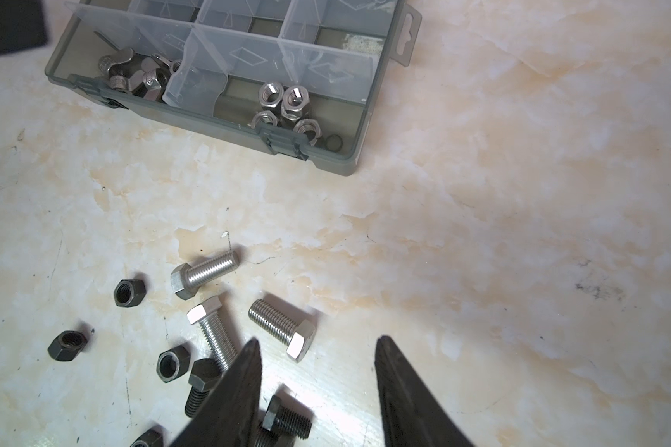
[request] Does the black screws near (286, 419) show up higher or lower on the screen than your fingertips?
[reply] The black screws near (286, 419) is lower in the picture.
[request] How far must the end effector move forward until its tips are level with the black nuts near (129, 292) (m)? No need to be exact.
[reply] That'd be 0.11m.
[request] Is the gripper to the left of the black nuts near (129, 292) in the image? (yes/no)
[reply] no
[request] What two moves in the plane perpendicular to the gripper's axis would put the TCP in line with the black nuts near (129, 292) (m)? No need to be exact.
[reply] Move 0.17m left and 0.08m down.
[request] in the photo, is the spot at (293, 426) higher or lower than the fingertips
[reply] The spot at (293, 426) is lower in the photo.
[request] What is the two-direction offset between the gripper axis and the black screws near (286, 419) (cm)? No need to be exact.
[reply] Move 2cm left and 12cm down.
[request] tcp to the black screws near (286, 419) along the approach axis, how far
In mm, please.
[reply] About 35mm.
